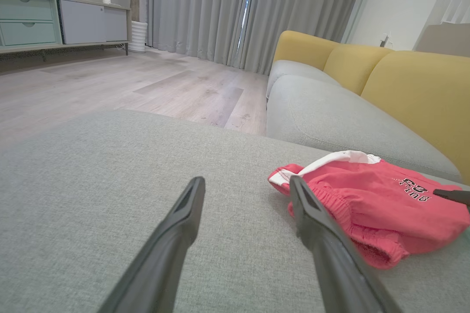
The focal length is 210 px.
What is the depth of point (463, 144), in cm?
68.3
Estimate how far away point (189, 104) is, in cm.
153.7
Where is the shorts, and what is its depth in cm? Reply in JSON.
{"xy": [371, 204], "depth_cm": 18.3}
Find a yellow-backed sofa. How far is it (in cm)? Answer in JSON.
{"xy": [424, 83], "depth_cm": 92.4}
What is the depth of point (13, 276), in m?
0.133
